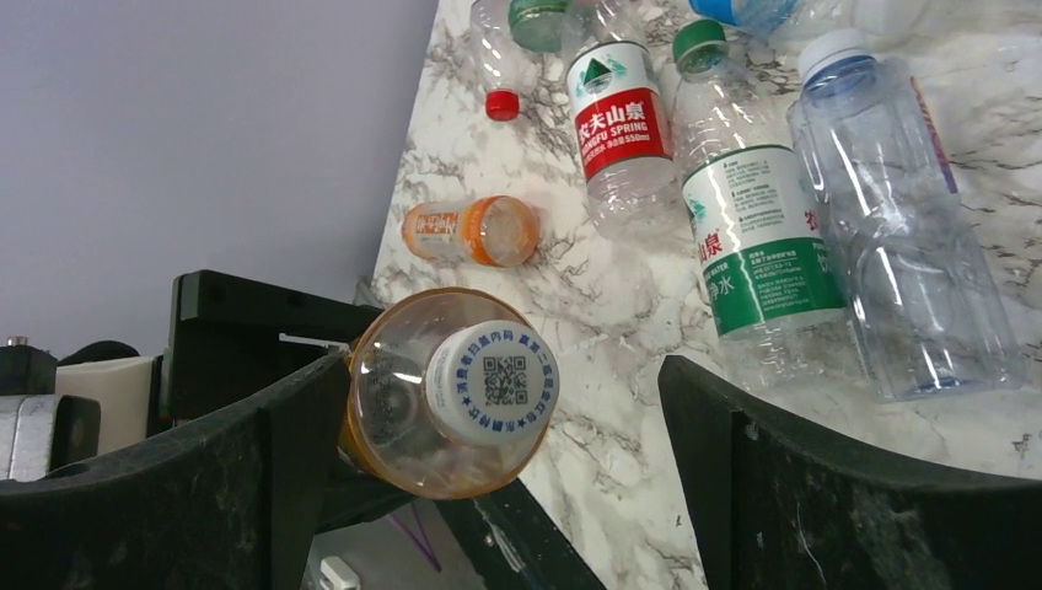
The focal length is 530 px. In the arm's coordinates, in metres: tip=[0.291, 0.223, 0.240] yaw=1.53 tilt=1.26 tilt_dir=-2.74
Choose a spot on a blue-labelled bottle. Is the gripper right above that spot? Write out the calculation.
Blue-labelled bottle: pixel (939, 349)
Spot straight below the gripper: (825, 371)
Gap right in the picture: about 0.052 m
Gap up in the picture: about 0.007 m
Picture right, in the arm's axes = (cos(yaw), sin(yaw)) = (cos(1.53), sin(1.53)) = (0.041, 0.999)
Picture up, in the arm's axes = (-sin(yaw), cos(yaw)) = (-0.999, 0.041)
Move = gap right * picture right + gap up * picture up = 0.052 * (0.041, 0.999) + 0.007 * (-0.999, 0.041) = (-0.005, 0.052) m
Target = tip + move = (0.291, 0.223) + (-0.005, 0.052) = (0.286, 0.275) m
Distance to move = sqrt((-0.005)^2 + 0.052^2) = 0.052 m
Lined up (within 0.02 m)? 0.052 >= 0.02, so no
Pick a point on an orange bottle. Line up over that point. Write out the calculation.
Orange bottle: pixel (483, 232)
Spot straight below the gripper: (825, 371)
Gap right in the picture: about -0.254 m
Gap up in the picture: about 0.125 m
Picture right, in the arm's axes = (cos(yaw), sin(yaw)) = (cos(1.53), sin(1.53)) = (0.041, 0.999)
Picture up, in the arm's axes = (-sin(yaw), cos(yaw)) = (-0.999, 0.041)
Move = gap right * picture right + gap up * picture up = -0.254 * (0.041, 0.999) + 0.125 * (-0.999, 0.041) = (-0.135, -0.249) m
Target = tip + move = (0.291, 0.223) + (-0.135, -0.249) = (0.156, -0.026) m
Distance to move = sqrt((-0.135)^2 + (-0.249)^2) = 0.283 m
Lined up to begin with (within 0.02 m)? 0.283 >= 0.02, so no
